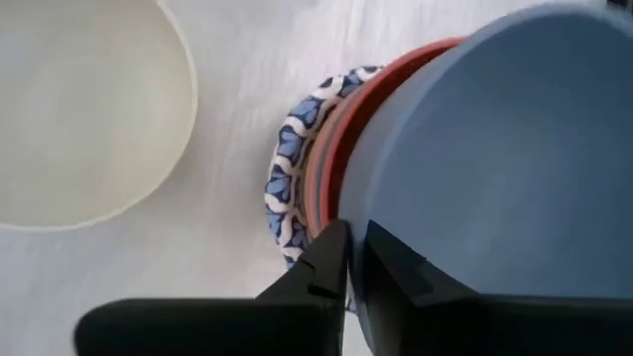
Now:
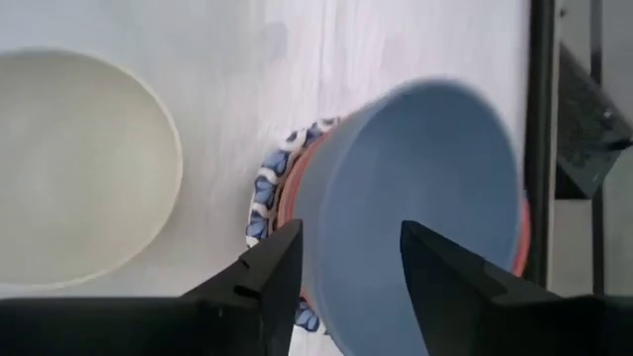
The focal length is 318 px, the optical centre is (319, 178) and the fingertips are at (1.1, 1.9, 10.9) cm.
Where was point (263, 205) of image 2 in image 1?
[287, 159]
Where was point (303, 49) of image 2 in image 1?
out of view
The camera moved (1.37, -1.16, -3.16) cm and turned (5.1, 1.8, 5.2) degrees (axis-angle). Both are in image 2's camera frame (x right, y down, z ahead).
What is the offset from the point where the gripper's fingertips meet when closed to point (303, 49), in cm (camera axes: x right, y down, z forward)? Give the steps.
Same point in image 1: out of view, so can't triangulate
Depth ≈ 32.0 cm
Right of the camera = (x - centre x) * depth / focal length = (303 - 319) * 32.0 / 318 = -1.6 cm
Down from the camera = (y - centre y) * depth / focal length = (49 - 178) * 32.0 / 318 = -13.0 cm
Offset = (right, down, depth) - fingertips = (-1.6, -13.0, 32.0) - (1.1, 1.9, 10.9) = (-2.7, -14.9, 21.1) cm
Would the fingertips close on that exact spot? no
